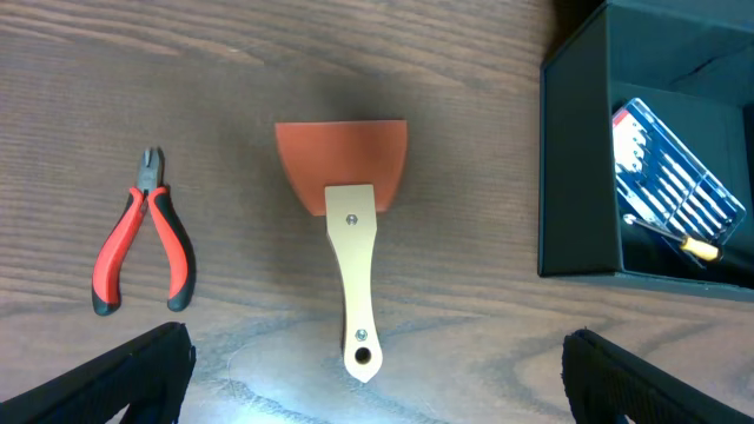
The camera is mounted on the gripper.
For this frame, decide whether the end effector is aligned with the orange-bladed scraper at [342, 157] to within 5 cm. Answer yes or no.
Yes.
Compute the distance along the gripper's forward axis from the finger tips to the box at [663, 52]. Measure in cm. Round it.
About 24 cm.
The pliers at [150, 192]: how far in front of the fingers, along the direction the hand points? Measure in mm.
Still 159 mm.
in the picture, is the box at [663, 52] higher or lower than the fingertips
In the picture, the box at [663, 52] appears higher than the fingertips.
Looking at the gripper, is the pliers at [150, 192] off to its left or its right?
It's left for the pliers at [150, 192].
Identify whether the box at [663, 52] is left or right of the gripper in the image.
Right, as far as I can tell.
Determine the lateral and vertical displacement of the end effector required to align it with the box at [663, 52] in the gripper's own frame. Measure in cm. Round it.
You'd move 22 cm to the right and 6 cm up.
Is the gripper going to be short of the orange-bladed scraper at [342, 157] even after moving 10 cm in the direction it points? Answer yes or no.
Yes.
